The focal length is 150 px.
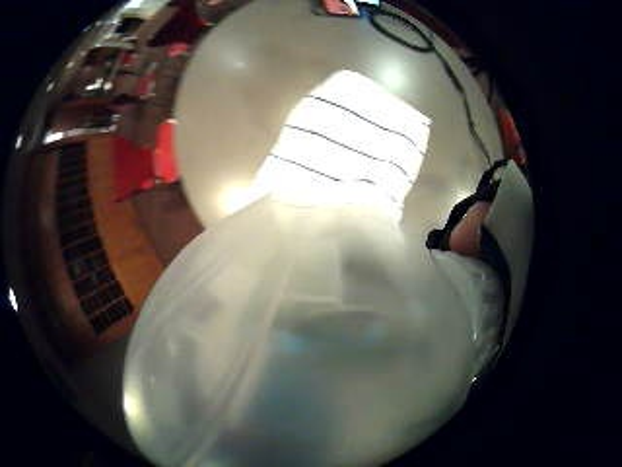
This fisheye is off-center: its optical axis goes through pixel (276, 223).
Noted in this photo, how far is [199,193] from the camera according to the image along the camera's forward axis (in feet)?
1.205
